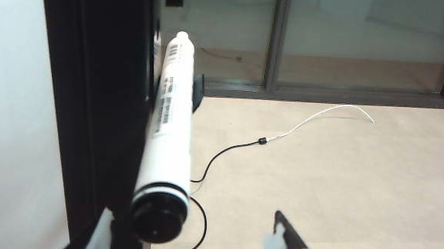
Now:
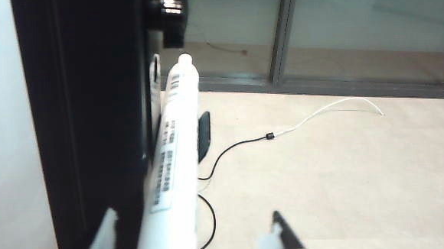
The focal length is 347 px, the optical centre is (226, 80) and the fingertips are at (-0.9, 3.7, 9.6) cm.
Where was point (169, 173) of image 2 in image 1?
[168, 112]
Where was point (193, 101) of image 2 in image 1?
[189, 64]
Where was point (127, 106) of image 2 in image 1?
[134, 52]
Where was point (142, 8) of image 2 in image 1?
out of view
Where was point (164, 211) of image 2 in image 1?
[164, 136]
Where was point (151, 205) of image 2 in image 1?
[152, 133]
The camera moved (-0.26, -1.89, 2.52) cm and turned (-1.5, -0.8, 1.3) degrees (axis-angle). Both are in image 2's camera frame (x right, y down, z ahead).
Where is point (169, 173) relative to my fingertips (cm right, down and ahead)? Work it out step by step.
Match in image 1: (168, 112)
Lens distortion: small
Without the rotation = (168, 112) rotated by (1.5, 0.8, -1.3) degrees = (174, 104)
Parallax in y = 104 − 173 = -69 px
Pixels from centre = 104 − 80 = 24 px
Depth = (focal length × move down − pixels from centre × move ahead) / parallax = (347 × (-1.89) − 24 × 2.52) / (-69) = (-655.83 − 60.48) / (-69) = -716.31 / (-69) = 10.4 cm
Right of the camera = (x − centre x) × depth / focal length = (169 − 226) × 10.4 / 347 = -1.7 cm
Down from the camera = (y − centre y) × depth / focal length = (173 − 80) × 10.4 / 347 = 2.8 cm
Offset = (right, down, depth) − fingertips = (-1.7, 2.8, 10.4) − (-0.9, 3.7, 9.6) = (-0.8, -0.9, 0.8) cm
If I closed now, would that point be between the fingertips? maybe
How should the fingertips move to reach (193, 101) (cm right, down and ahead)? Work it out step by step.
Match in image 1: (189, 64)
Lens distortion: small
Without the rotation = (189, 64) rotated by (1.5, 0.8, -1.3) degrees = (193, 56)
Parallax in y = 56 − 101 = -45 px
Pixels from centre = 56 − 80 = -24 px
Depth = (focal length × move down − pixels from centre × move ahead) / parallax = (347 × (-1.89) − (-24) × 2.52) / (-45) = (-655.83 − (-60.48)) / (-45) = -595.35 / (-45) = 13.2 cm
Right of the camera = (x − centre x) × depth / focal length = (193 − 226) × 13.2 / 347 = -1.3 cm
Down from the camera = (y − centre y) × depth / focal length = (101 − 80) × 13.2 / 347 = 0.8 cm
Offset = (right, down, depth) − fingertips = (-1.3, 0.8, 13.2) − (-0.9, 3.7, 9.6) = (-0.4, -2.9, 3.6) cm
If I closed now, would that point be between the fingertips? no
